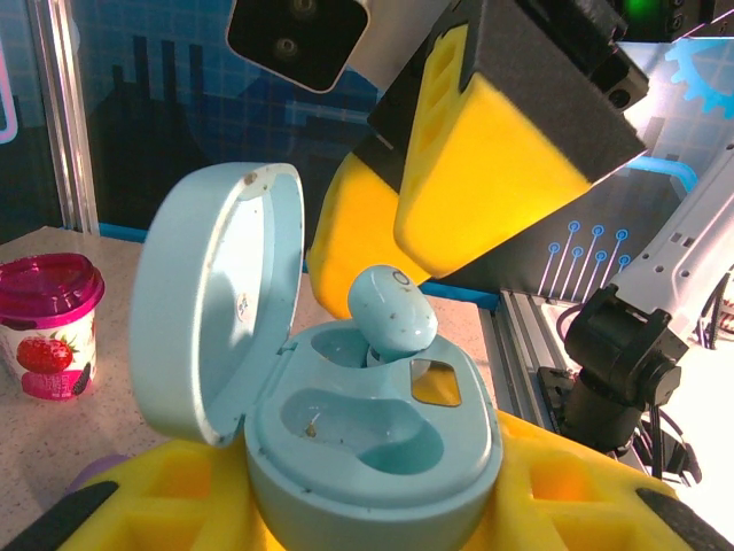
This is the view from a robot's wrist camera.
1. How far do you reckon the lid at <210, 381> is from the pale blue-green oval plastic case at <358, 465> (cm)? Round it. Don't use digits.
Three centimetres
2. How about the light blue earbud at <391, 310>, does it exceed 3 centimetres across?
No
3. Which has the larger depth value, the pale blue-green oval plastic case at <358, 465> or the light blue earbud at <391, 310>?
The light blue earbud
